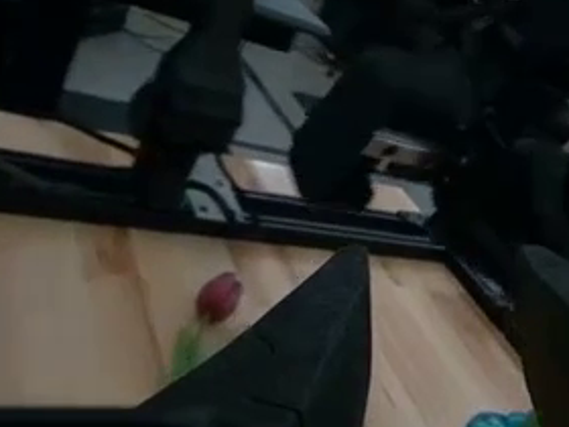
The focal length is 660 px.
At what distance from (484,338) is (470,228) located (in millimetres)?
482

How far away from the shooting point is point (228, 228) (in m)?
0.67

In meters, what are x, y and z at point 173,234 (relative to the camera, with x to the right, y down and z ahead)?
(-0.100, 0.019, 0.644)

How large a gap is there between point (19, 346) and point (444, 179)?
0.33m

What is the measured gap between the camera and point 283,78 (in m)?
4.18

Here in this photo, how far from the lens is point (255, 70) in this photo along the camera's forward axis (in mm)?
4126

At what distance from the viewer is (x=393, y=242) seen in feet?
2.53

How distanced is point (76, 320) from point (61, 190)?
0.14 metres

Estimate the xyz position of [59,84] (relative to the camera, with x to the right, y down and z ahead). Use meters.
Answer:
(-0.299, -0.176, 0.937)

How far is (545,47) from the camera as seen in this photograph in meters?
0.24

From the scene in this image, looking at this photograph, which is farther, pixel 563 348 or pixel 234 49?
pixel 234 49

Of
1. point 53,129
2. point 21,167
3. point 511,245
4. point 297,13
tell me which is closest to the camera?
point 511,245

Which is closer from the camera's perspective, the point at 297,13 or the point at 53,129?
the point at 53,129

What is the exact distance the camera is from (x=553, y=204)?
23.5cm

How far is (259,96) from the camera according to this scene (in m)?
3.78

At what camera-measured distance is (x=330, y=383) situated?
0.07 meters

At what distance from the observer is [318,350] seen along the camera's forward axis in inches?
2.76

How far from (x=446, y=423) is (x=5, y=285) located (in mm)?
356

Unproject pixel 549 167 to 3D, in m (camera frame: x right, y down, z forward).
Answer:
(0.101, -0.017, 0.240)

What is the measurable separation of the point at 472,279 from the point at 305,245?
0.20 m

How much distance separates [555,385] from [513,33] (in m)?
0.20

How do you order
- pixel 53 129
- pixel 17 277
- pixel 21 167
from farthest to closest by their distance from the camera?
pixel 53 129 > pixel 21 167 > pixel 17 277
